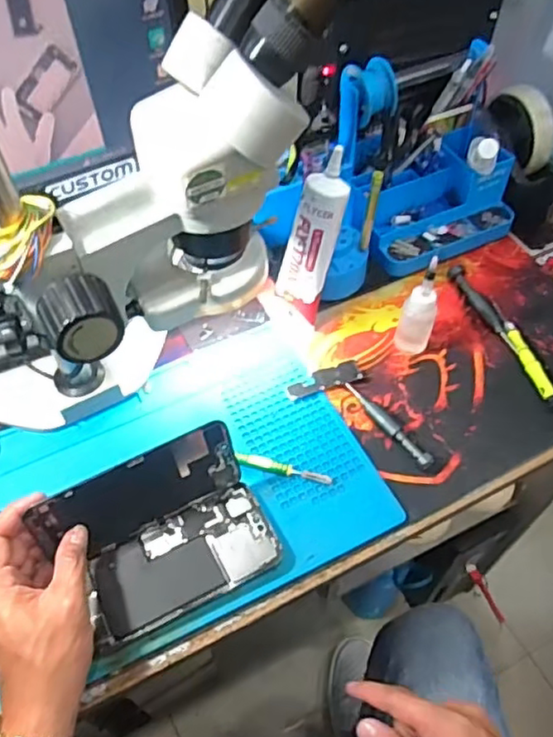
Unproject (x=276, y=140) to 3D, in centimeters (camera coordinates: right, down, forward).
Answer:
(0.0, -14.4, 40.8)

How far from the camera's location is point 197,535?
0.488 metres

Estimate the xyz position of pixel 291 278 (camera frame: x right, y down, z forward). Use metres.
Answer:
(0.014, -0.085, 0.602)

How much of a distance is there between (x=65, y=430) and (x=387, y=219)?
38.6 cm

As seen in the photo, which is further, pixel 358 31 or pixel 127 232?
pixel 358 31

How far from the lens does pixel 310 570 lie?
1.588 ft

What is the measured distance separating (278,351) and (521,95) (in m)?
0.362

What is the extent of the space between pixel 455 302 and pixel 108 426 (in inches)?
13.96

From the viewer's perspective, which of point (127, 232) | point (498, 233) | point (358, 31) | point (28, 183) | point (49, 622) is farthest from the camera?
point (498, 233)

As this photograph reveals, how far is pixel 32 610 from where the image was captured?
0.391 meters

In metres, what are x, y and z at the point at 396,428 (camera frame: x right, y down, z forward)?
(0.102, 0.052, 0.544)

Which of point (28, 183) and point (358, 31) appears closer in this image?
point (28, 183)

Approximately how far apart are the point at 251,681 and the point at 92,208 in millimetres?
932

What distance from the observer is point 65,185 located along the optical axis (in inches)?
21.47

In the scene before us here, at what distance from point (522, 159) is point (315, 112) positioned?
220 mm

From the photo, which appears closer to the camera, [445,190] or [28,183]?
[28,183]

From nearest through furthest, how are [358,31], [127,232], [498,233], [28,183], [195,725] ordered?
[127,232] → [28,183] → [358,31] → [498,233] → [195,725]

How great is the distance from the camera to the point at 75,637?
394 millimetres

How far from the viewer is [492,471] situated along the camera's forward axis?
0.529 metres

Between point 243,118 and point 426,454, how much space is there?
0.298 meters

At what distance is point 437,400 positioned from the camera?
57.1cm

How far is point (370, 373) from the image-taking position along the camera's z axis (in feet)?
1.905

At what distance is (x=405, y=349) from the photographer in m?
0.597
